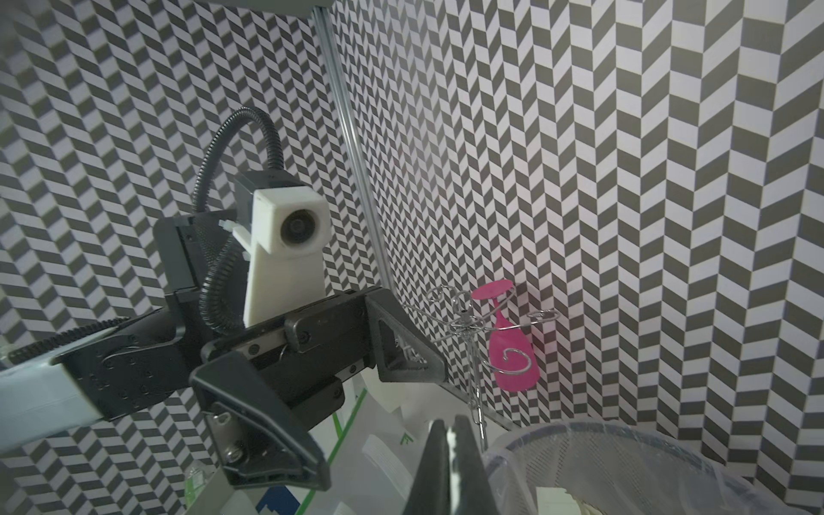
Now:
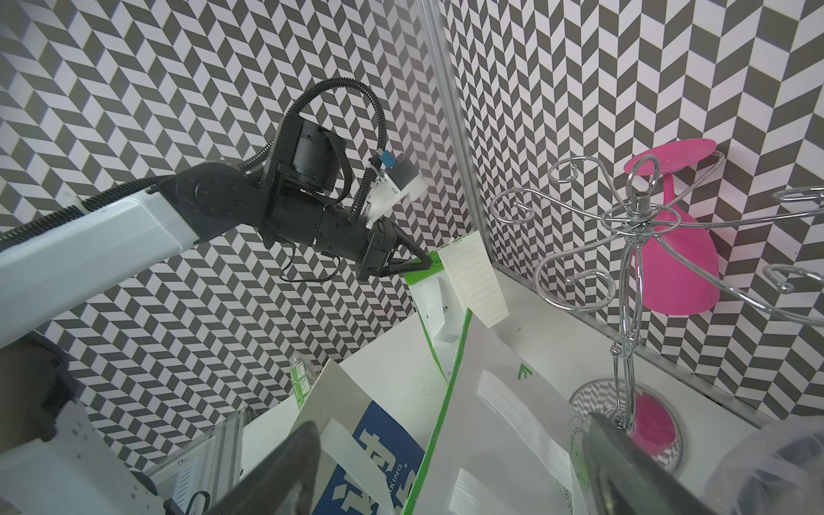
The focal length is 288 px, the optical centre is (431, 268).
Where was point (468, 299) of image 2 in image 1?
[378, 389]
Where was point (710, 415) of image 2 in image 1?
hidden
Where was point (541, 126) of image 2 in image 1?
[436, 260]
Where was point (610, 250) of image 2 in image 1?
[487, 349]
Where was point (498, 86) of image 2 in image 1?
[409, 231]
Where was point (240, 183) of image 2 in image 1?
moved
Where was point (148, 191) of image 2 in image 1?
moved
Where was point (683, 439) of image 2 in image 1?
hidden
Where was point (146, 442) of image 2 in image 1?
out of view
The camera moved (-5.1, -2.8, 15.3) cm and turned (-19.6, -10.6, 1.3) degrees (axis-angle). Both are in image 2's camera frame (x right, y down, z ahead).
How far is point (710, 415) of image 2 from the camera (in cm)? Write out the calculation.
Match in image 1: hidden, so can't triangulate
Depth by eye ≈ 40.3 cm
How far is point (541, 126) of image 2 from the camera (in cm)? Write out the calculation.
Match in image 1: (436, 260)
Lens distortion: small, but non-square pixels can throw off triangulation
Depth by eye ≈ 48.8 cm
